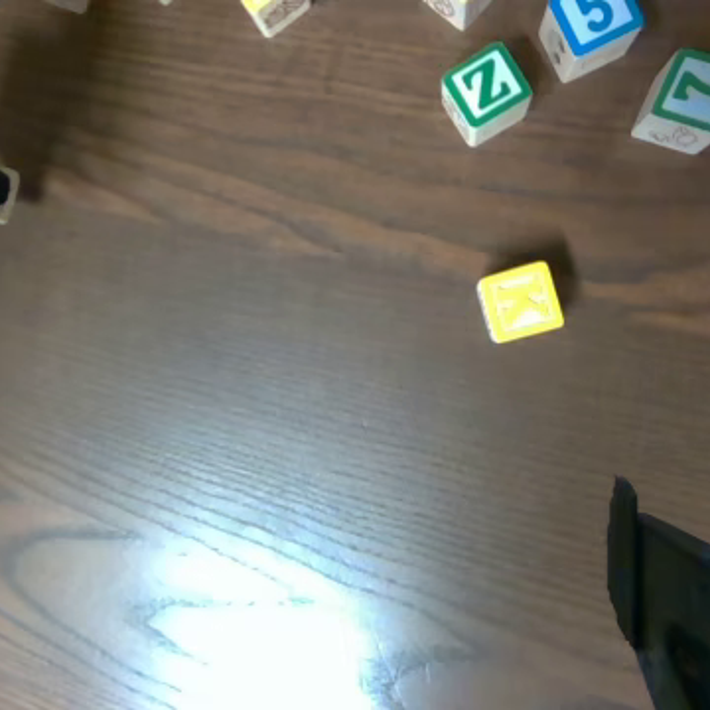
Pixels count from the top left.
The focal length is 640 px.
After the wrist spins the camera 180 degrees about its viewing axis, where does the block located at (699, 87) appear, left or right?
Left.
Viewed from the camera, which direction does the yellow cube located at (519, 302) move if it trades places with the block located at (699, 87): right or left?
Right.
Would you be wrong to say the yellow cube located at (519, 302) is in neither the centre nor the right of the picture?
Yes.
